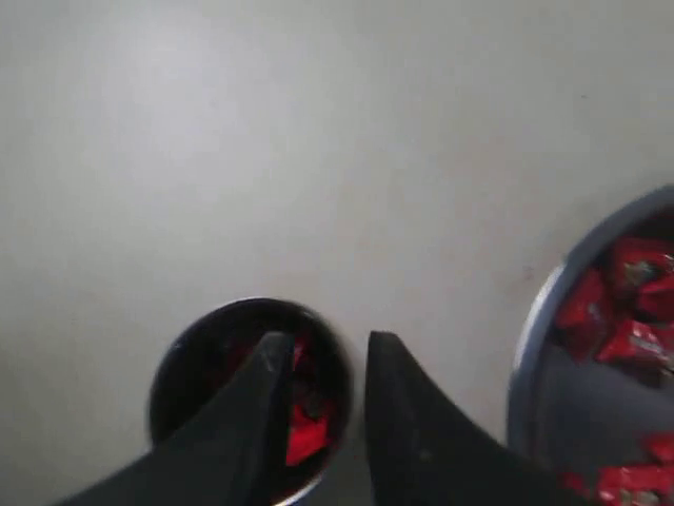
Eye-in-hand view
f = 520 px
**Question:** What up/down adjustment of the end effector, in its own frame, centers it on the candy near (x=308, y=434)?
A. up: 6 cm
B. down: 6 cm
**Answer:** B

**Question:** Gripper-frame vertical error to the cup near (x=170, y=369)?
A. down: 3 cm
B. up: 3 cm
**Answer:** A

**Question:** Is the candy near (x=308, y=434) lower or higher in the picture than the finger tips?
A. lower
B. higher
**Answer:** A

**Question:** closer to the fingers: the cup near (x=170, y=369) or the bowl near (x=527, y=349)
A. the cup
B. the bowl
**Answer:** A

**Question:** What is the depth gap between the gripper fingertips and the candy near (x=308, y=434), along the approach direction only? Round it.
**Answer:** 5 cm.

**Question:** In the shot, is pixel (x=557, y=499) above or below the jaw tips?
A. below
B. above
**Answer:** A

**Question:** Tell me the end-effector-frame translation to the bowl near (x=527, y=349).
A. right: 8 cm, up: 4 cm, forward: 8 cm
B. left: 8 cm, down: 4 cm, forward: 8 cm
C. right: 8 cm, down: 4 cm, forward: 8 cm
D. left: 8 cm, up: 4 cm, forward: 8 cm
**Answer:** C

